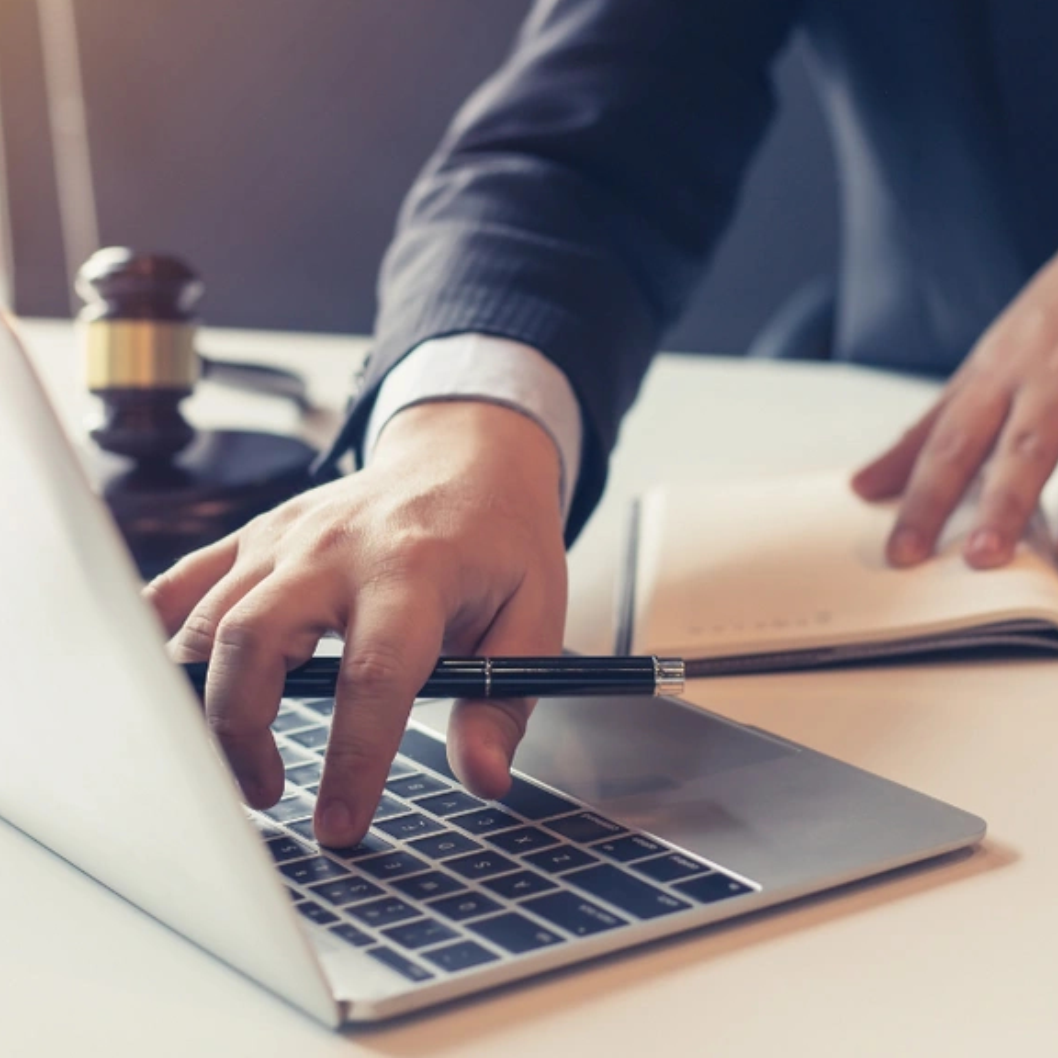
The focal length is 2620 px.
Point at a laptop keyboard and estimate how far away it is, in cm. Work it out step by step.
Position in the image: (467, 864)
Endpoints: (263, 829), (748, 891)
Span in the image = sqrt((748 - 263)**2 + (891 - 829)**2) = 489 px
Physical span ~ 12.9 cm
Distance from the camera = focal length * physical span / span in the image = 2620 * 12.9 / 489 = 69.1 cm
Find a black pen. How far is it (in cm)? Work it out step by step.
Position in the image: (502, 680)
Endpoints: (190, 675), (687, 675)
Span in the image = 687 - 190 = 497 px
Physical span ~ 14.3 cm
Distance from the camera = focal length * physical span / span in the image = 2620 * 14.3 / 497 = 75.4 cm
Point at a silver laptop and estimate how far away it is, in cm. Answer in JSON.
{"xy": [123, 724], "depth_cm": 61.9}
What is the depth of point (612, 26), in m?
1.20
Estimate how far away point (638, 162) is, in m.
1.16
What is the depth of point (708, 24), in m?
1.24
